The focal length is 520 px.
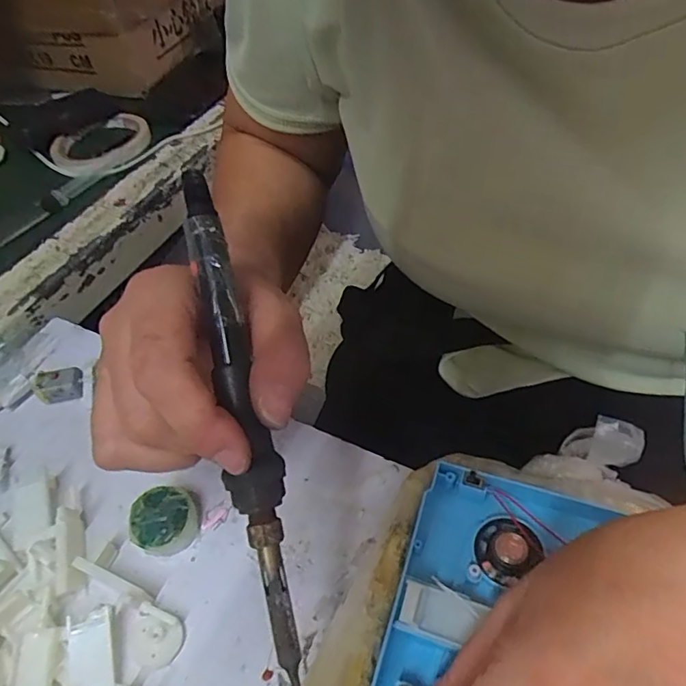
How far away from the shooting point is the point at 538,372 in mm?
341

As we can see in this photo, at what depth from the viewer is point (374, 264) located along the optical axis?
1.161 metres

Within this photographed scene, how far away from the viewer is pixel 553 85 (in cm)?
19.9

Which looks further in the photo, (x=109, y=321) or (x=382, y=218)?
(x=382, y=218)

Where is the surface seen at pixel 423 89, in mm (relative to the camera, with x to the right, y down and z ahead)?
(37, -114, 237)

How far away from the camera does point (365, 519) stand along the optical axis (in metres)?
0.276

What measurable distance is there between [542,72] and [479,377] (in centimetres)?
20.4

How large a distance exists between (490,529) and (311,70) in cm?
26.1

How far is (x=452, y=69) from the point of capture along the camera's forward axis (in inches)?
8.62

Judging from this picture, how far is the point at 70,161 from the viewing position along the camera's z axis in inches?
20.08

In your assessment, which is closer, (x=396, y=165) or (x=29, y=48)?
(x=396, y=165)

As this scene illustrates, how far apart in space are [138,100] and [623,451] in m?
0.594

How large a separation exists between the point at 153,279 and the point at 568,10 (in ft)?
0.596

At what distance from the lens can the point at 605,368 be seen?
1.044ft

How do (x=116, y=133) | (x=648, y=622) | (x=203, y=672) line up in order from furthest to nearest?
(x=116, y=133)
(x=203, y=672)
(x=648, y=622)

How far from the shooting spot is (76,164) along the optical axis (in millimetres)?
508

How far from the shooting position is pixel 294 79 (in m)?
0.314

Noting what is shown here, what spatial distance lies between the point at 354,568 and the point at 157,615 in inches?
3.79

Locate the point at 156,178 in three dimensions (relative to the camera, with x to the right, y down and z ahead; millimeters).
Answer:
(-167, -148, 471)

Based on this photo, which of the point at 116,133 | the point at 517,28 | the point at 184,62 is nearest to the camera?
the point at 517,28

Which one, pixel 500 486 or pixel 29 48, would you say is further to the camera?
pixel 29 48

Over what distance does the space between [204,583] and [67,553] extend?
70 millimetres

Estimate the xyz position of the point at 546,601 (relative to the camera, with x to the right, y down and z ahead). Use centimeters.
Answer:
(5.5, 6.9, 14.1)
